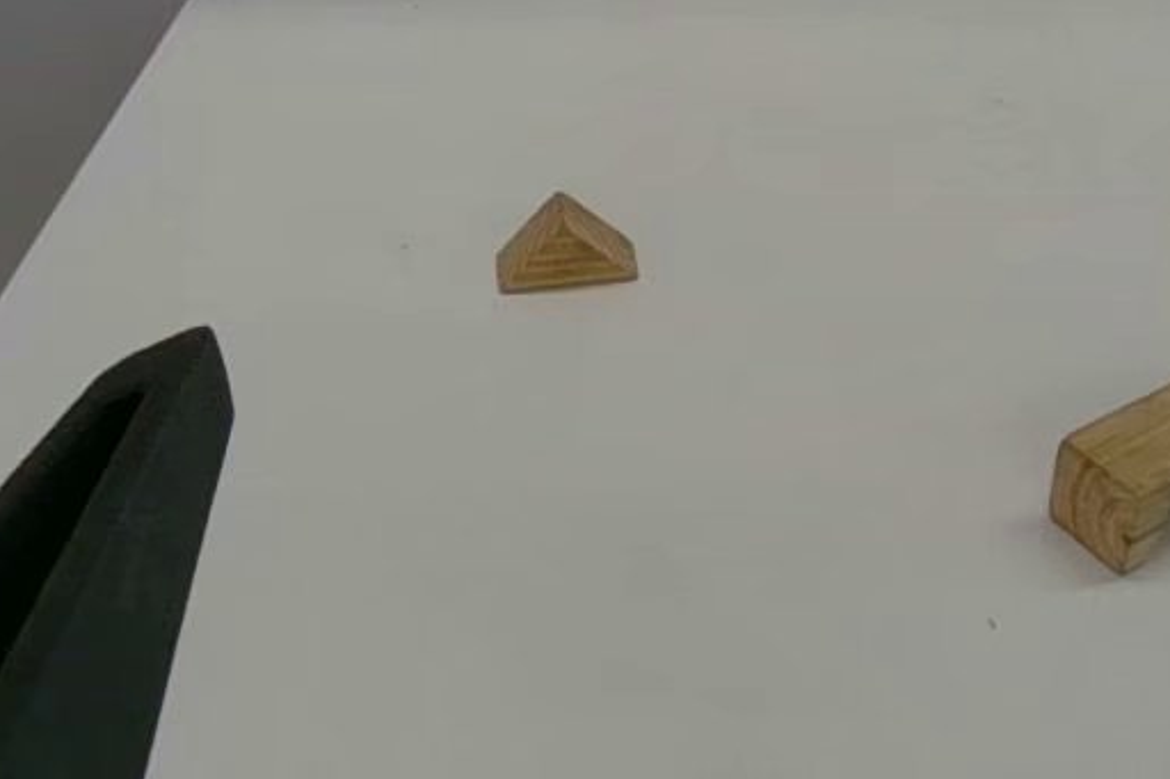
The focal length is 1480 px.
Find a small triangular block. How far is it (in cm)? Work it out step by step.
Position in the image: (567, 250)
Opposite edges: (502, 246), (623, 234)
Apparent span = √((623 - 502)² + (246 - 234)²) = 122 px
True span ≈ 4.2 cm
Depth = focal length · true span / apparent span = 1480 · 4.2 / 122 = 51.0 cm
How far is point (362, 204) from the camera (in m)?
0.554
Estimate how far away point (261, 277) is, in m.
0.518
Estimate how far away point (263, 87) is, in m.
0.629
